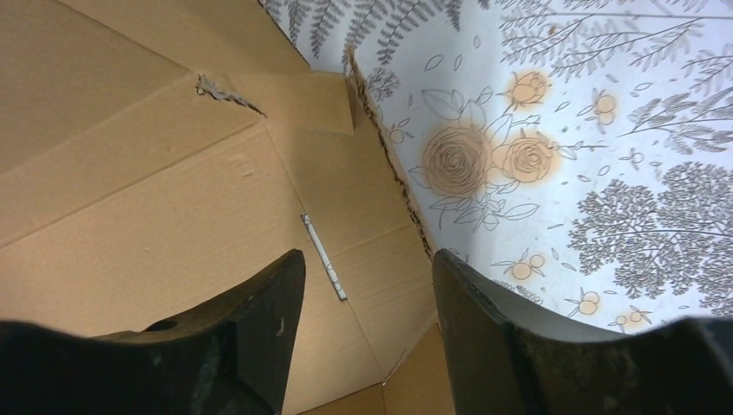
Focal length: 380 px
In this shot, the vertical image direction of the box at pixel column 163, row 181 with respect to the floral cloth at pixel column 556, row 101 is down.
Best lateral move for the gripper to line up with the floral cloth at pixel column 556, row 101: right.
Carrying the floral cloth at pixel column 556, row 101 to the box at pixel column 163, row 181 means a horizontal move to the left in the frame.
